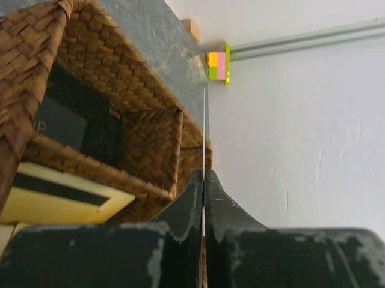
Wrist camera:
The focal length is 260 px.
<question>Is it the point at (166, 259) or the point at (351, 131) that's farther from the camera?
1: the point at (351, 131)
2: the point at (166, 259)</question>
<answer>1: the point at (351, 131)</answer>
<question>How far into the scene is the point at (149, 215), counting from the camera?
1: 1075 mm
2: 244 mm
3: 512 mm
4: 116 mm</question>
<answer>2: 244 mm</answer>
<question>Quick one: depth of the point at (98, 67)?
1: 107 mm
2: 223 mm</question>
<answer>2: 223 mm</answer>
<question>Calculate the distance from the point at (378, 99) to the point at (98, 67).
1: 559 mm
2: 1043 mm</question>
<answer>1: 559 mm</answer>
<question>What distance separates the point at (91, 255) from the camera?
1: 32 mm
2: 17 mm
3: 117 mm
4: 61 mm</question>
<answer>1: 32 mm</answer>
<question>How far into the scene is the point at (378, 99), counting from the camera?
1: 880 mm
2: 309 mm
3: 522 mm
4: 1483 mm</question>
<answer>3: 522 mm</answer>
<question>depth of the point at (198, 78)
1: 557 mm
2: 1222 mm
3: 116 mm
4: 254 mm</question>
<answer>1: 557 mm</answer>
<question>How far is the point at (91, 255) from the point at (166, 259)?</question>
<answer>10 mm.</answer>
